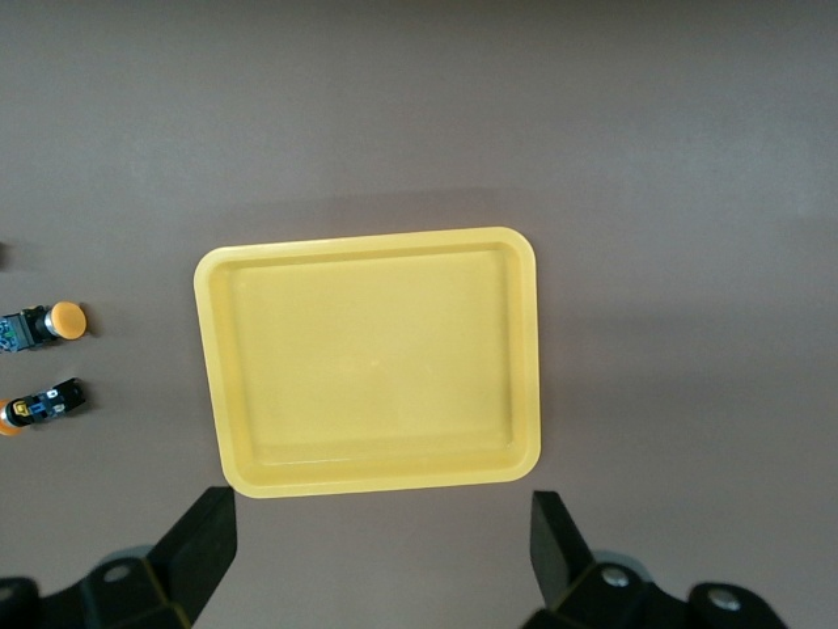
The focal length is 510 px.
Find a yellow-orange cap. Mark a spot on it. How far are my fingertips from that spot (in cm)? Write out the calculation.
Where the fingertips would meet: at (388, 501), depth ≈ 16.4 cm
Yellow-orange cap: at (68, 320), depth ≈ 50.3 cm
Ahead = object depth − fingertip depth = 50.3 − 16.4 = 33.9 cm
Right of the fingertips ≈ -34.4 cm
Down from the fingertips ≈ -5.6 cm
Total distance = √(ahead² + right² + down²) = √(33.9² + (-34.4)² + (-5.6)²) = 48.6 cm
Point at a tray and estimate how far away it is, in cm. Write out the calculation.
Location: (373, 359)
Edge pixels: (208, 375), (536, 351)
Size in pixels = √((536 − 208)² + (375 − 351)²) = 329 px
True size ≈ 32.8 cm
Distance = focal length × true size / size in pixels = 510 × 32.8 / 329 = 50.8 cm
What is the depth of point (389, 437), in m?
0.548
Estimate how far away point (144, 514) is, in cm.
56.3
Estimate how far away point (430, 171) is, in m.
0.500
